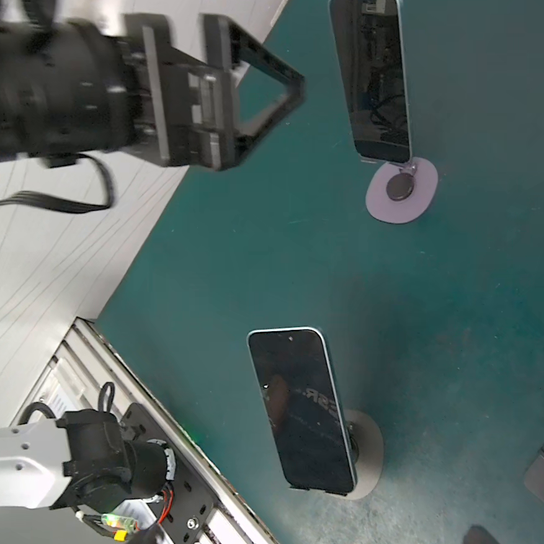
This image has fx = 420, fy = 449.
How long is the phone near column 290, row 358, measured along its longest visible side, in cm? About 14.2 centimetres.
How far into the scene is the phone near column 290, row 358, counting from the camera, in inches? Estimated at 13.2 inches.
